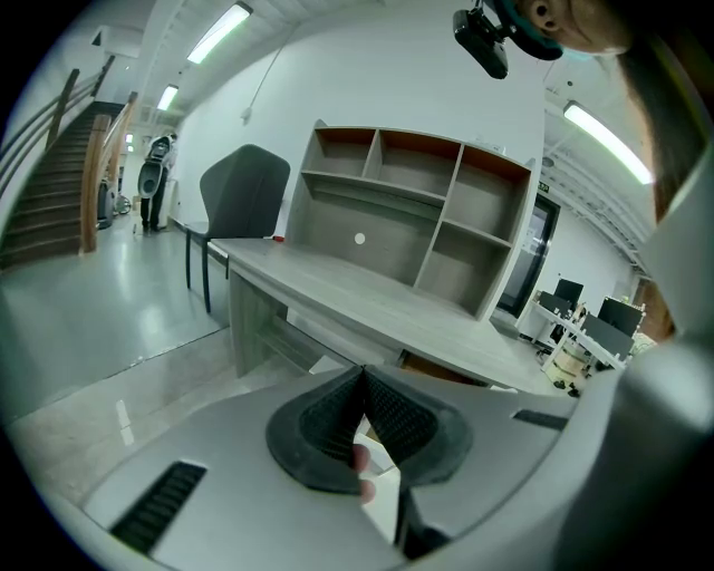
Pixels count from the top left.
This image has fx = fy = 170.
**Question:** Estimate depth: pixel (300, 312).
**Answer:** About 41.7cm

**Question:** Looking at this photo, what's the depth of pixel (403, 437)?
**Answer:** About 6.3cm

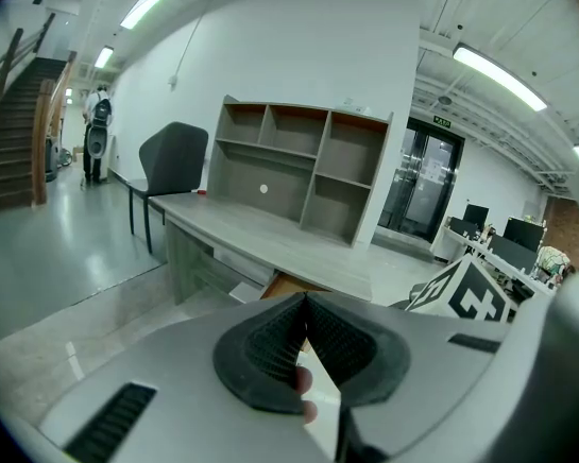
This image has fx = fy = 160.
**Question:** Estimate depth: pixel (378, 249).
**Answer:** About 266.5cm

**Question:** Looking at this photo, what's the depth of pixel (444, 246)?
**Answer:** About 252.1cm

